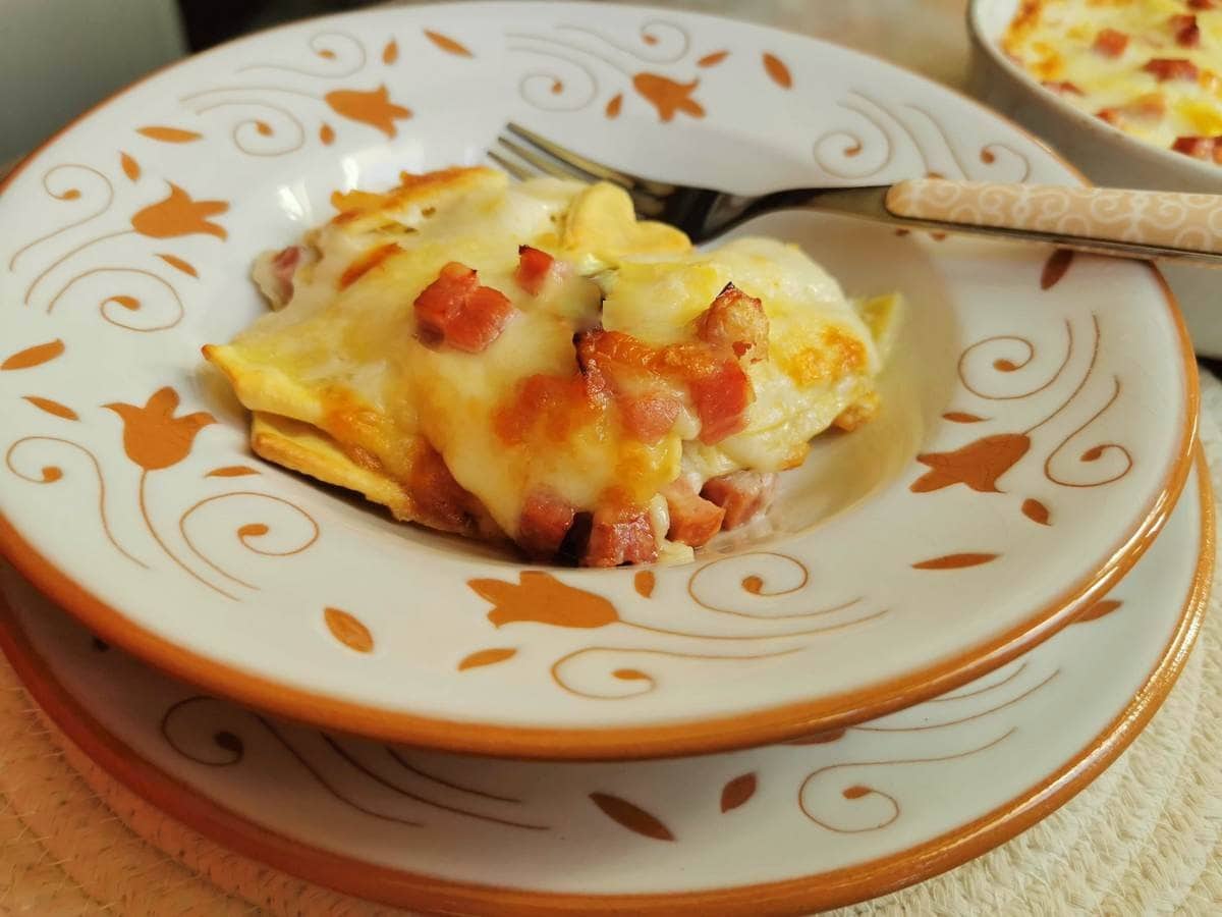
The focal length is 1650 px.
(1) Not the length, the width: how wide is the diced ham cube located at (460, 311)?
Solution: 0.6 in.
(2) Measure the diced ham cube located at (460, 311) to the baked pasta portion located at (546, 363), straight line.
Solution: 0.8 in.
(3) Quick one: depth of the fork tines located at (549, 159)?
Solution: 15.9 in.
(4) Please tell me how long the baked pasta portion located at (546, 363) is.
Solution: 5.1 in.
